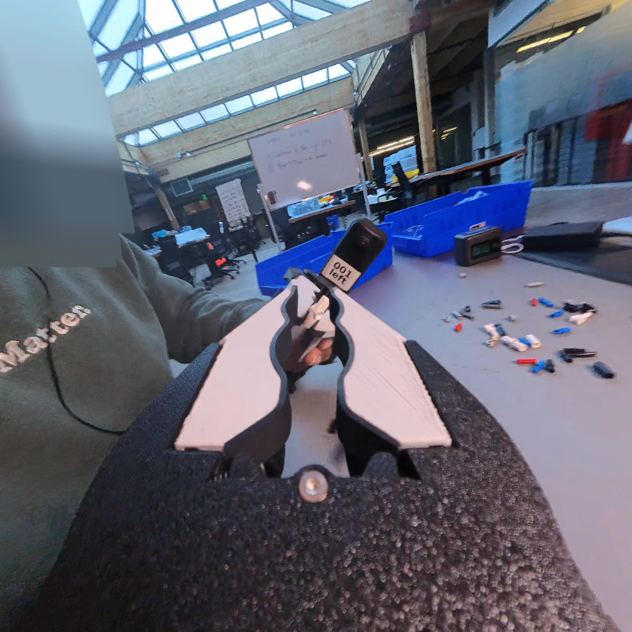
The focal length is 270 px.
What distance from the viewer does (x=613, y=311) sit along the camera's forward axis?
295 millimetres

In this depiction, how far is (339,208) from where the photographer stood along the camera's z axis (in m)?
2.871

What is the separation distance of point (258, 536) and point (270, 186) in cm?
267.4

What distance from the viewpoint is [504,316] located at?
1.132ft

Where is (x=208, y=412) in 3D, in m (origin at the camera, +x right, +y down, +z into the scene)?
(-0.028, 0.026, 0.070)

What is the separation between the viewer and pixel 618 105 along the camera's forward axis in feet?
10.909

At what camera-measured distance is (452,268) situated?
0.546m

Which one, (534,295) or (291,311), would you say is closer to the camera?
(291,311)

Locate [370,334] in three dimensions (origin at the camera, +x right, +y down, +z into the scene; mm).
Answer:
(20, 7, 99)

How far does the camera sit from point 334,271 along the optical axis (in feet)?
1.042

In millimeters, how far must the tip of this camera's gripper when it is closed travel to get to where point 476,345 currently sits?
248

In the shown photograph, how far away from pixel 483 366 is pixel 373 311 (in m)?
0.210

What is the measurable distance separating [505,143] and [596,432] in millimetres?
6706

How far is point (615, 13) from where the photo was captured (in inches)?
118.83

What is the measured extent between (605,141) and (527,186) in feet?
16.221

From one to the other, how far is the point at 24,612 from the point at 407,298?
499 millimetres

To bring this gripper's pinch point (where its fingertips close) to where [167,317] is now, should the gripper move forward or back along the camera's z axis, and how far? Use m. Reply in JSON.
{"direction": "forward", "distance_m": 0.251}

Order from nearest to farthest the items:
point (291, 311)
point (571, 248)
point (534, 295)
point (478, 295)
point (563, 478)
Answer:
point (291, 311) < point (563, 478) < point (534, 295) < point (478, 295) < point (571, 248)

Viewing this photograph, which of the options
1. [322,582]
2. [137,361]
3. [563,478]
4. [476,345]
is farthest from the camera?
[476,345]

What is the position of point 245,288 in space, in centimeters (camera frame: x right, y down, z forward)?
(-104.2, -40.1, 391.4)

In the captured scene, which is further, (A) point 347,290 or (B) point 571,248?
(B) point 571,248

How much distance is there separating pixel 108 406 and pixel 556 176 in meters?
6.272

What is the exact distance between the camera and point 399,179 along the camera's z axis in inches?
133.90

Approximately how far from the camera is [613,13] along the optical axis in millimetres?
3027

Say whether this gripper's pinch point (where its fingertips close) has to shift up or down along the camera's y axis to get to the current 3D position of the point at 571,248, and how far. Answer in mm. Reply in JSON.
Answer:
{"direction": "up", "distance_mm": 105}

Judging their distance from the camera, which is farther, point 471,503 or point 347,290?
point 347,290

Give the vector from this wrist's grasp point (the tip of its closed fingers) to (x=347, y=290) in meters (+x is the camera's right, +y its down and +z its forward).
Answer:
(0.038, -0.017, 0.169)
